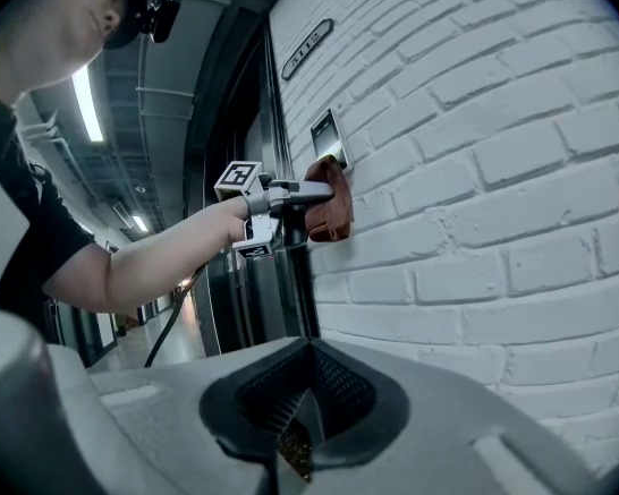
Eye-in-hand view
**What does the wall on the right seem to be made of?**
It seems to be made of bricks painted white.

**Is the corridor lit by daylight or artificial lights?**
Artificial ceiling lights

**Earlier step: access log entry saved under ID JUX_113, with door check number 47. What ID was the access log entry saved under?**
JUX_113

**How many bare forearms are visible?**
Just one

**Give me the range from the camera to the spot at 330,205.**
approx. 274 mm

